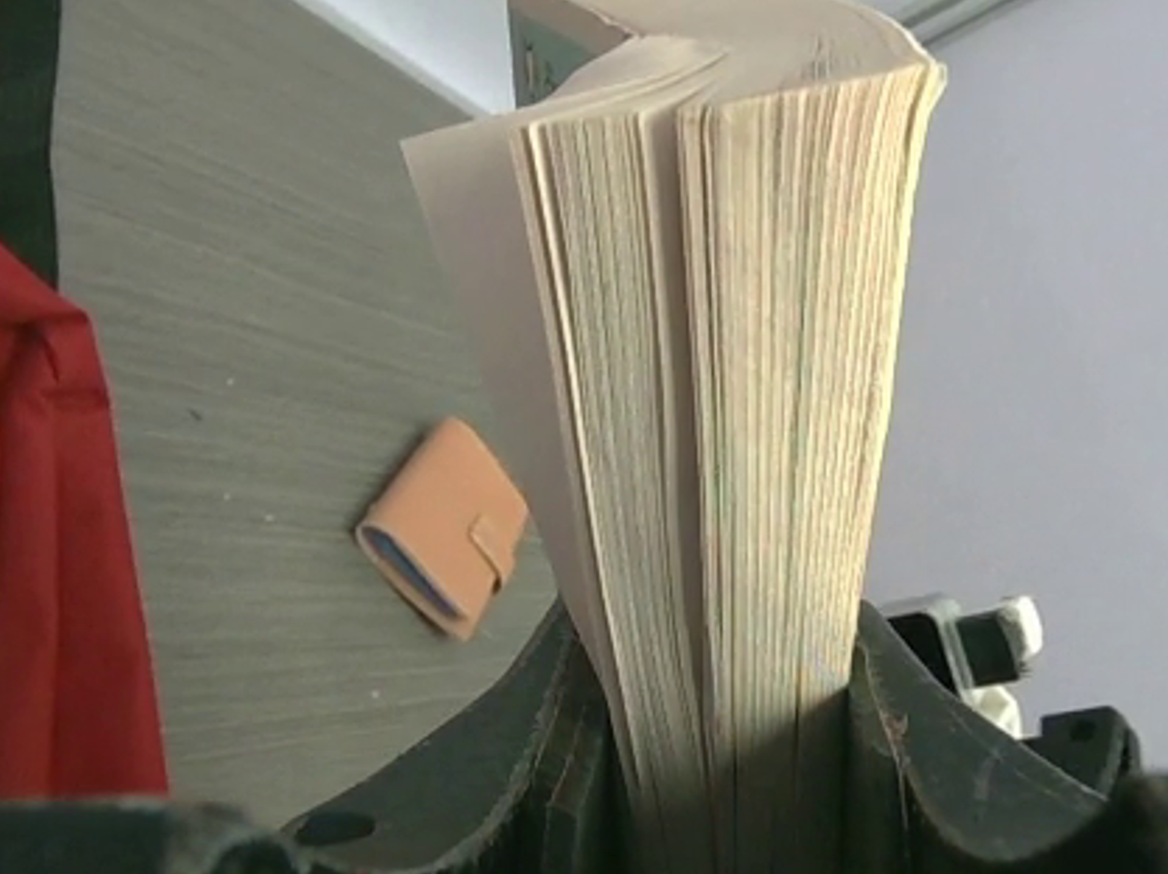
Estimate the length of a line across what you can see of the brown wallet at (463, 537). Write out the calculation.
Physical span ≈ 8.0 cm
Endpoints: (392, 476), (511, 578)
Apparent span = √((511 − 392)² + (578 − 476)²) = 157 px
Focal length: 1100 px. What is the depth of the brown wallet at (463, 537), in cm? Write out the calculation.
Depth = focal length × physical span / apparent span = 1100 × 8.0 / 157 = 56.1 cm
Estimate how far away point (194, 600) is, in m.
0.42
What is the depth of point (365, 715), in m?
0.48
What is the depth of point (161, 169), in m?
0.49
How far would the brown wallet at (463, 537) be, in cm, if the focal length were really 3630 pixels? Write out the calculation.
Depth = focal length × physical span / apparent span = 3630 × 8.0 / 157 = 185.0 cm
